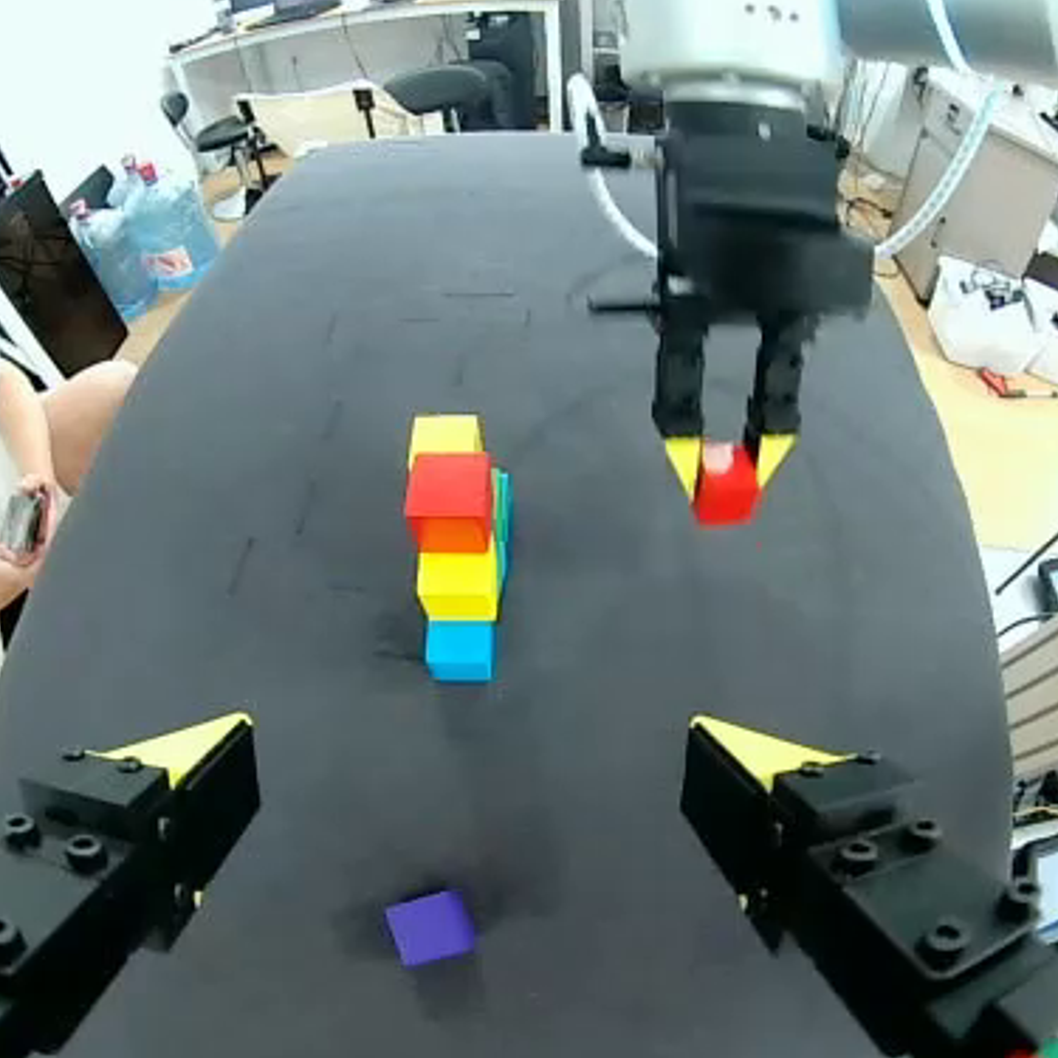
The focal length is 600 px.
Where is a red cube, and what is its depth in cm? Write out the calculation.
Location: (450, 509)
Endpoints: (448, 455), (448, 551)
Span in pixels = 551 − 455 = 96 px
Real span ≈ 3.8 cm
Depth = focal length × real span / span in pixels = 600 × 3.8 / 96 = 23.8 cm
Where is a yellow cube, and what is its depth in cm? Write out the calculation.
Location: (455, 582)
Endpoints: (418, 579), (500, 579)
Span in pixels = 500 − 418 = 82 px
Real span ≈ 3.3 cm
Depth = focal length × real span / span in pixels = 600 × 3.3 / 82 = 24.1 cm
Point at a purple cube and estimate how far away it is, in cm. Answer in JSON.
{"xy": [430, 926], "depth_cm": 21.2}
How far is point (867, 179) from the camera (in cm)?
198.4
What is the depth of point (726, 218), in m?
0.183
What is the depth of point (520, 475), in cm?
37.0
